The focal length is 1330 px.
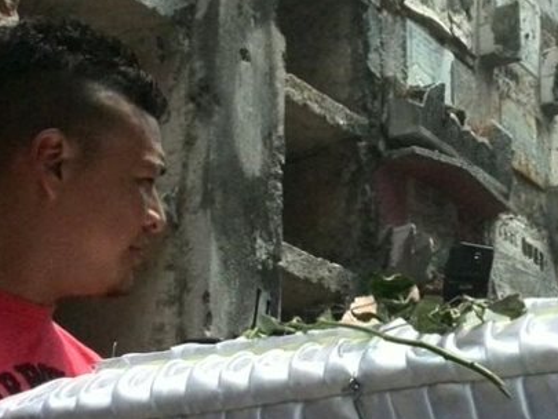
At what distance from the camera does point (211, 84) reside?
6691 mm

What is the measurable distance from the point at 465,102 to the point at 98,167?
23.7 feet

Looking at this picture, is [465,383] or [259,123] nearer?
[465,383]

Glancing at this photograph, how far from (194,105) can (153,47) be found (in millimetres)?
401

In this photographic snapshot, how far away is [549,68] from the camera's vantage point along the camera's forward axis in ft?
33.6

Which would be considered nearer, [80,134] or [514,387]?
[514,387]

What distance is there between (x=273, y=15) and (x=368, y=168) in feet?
3.85

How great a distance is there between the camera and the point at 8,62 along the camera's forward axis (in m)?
2.17

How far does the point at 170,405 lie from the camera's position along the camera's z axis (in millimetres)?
1524

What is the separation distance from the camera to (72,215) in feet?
6.62

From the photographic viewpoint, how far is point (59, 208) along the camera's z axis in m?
2.02

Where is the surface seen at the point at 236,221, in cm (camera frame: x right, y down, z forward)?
(-20, 6, 650)

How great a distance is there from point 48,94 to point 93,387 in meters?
0.63

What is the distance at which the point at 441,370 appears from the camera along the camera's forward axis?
1.34m

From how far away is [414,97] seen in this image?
27.0 ft

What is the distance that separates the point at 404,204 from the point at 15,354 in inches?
244

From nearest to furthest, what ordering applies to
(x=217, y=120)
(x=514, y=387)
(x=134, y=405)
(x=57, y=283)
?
(x=514, y=387) < (x=134, y=405) < (x=57, y=283) < (x=217, y=120)

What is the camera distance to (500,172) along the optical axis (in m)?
8.60

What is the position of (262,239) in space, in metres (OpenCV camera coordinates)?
(-0.08, 0.15, 6.61)

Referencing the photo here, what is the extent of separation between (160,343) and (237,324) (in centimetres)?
37

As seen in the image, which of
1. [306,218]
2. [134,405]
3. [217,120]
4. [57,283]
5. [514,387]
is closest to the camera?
[514,387]

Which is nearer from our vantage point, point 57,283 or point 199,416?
point 199,416

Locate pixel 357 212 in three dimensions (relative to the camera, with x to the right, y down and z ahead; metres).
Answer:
(0.46, 0.02, 7.75)
